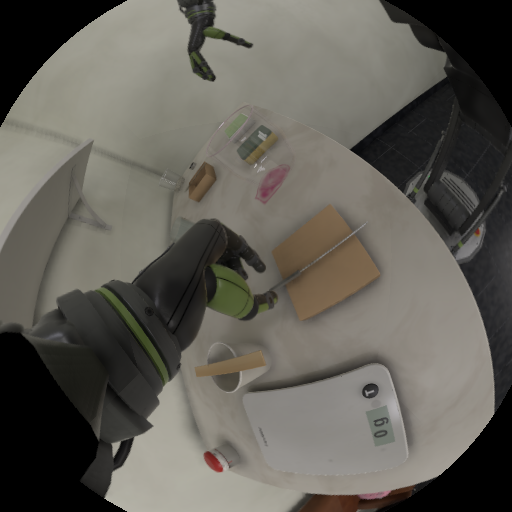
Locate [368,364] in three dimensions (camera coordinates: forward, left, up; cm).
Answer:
(12.3, -11.3, -10.9)

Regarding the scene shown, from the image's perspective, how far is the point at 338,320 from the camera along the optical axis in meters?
0.173

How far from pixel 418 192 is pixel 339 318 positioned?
0.892m

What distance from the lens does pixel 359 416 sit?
101 millimetres

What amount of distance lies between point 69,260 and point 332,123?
147.7 cm

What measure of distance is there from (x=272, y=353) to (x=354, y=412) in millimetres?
141

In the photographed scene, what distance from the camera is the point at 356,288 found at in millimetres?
155

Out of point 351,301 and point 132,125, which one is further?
point 132,125

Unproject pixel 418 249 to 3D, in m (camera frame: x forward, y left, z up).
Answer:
(0.125, -0.172, 0.007)

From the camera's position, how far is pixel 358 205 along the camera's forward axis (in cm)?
18.5

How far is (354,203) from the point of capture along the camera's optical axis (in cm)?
18.9

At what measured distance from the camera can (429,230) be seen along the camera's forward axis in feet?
0.384

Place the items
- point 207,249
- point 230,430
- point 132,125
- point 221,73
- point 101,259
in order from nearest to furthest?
point 207,249
point 230,430
point 101,259
point 221,73
point 132,125

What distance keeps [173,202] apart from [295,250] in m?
0.783

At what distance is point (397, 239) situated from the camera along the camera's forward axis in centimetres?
14.4

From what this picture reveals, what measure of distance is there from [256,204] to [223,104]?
755mm

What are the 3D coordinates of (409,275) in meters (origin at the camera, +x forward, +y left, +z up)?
(0.128, -0.159, -0.020)

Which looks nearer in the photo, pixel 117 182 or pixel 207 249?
pixel 207 249

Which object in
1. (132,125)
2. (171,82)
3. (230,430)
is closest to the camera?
(230,430)

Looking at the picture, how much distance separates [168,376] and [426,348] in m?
0.216

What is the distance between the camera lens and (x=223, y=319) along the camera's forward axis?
0.308 m

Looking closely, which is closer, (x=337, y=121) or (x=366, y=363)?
(x=366, y=363)

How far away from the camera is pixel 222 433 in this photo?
0.757ft
